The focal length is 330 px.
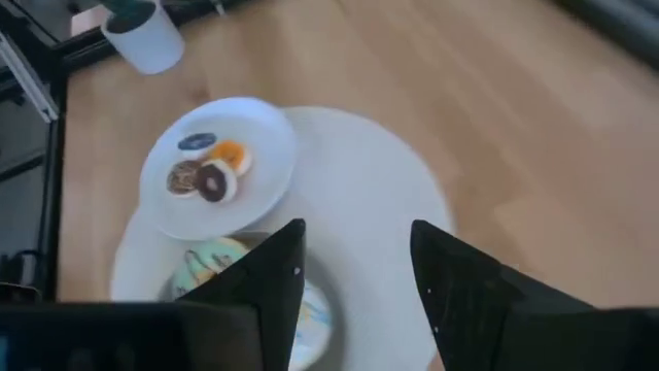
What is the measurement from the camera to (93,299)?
14.40 inches

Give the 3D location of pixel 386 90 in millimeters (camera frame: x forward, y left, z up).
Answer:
(431, -75, 122)

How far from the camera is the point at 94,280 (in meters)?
0.377

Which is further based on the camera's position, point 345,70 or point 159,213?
point 345,70

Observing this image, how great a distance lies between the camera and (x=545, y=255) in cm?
30.2

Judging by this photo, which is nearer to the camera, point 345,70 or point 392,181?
point 392,181

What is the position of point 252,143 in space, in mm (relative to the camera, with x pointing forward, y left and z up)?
(421, 95, 52)

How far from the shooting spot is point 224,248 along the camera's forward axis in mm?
318

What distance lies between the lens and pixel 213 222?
1.229 ft

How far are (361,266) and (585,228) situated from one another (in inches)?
8.26

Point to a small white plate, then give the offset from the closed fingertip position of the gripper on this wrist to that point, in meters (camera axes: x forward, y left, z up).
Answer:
(263, 135), offset (0.313, 0.093, 0.081)

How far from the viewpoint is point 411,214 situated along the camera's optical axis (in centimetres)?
34.3

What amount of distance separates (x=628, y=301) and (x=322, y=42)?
0.460 metres

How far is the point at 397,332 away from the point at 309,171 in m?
0.194

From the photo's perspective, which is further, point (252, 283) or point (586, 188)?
point (586, 188)

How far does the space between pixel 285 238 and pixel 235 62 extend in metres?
0.493

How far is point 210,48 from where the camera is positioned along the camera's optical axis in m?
0.545

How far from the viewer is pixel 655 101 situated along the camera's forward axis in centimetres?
35.0
